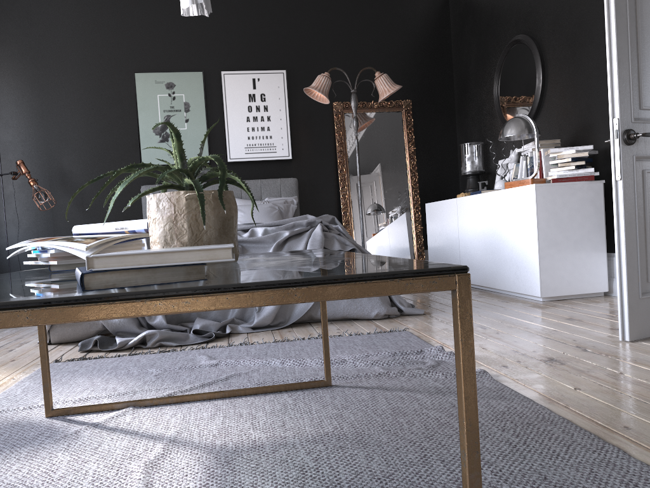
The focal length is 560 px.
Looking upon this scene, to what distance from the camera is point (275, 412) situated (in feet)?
6.53

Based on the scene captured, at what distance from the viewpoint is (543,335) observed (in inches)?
119

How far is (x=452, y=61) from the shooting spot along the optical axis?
7.06 metres

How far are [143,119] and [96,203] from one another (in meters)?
1.10

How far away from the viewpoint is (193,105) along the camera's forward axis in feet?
21.4

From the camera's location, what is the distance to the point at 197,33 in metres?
6.56

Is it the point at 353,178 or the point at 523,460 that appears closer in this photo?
the point at 523,460

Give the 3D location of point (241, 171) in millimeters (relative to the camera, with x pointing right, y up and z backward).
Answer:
(-991, 989, -6683)

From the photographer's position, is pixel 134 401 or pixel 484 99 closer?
pixel 134 401

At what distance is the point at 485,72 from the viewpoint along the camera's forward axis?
6.20 metres

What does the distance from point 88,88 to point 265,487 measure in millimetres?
6105

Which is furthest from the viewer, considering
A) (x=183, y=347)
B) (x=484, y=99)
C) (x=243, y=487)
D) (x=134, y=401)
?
(x=484, y=99)

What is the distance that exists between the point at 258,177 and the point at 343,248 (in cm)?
289

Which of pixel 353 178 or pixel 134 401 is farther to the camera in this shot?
pixel 353 178

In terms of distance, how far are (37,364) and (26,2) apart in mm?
4920

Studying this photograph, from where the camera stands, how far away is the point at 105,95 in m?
6.42

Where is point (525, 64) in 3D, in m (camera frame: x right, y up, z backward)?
(1.90, 1.80, -5.32)

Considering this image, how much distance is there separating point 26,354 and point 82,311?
10.3 feet

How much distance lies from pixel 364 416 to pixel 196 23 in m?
5.91

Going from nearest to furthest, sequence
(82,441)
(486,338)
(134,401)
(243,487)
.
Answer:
(243,487) < (82,441) < (134,401) < (486,338)

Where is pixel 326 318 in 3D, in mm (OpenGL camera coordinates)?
(6, -255, -2269)

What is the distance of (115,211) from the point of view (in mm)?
6469

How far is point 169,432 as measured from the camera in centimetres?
186
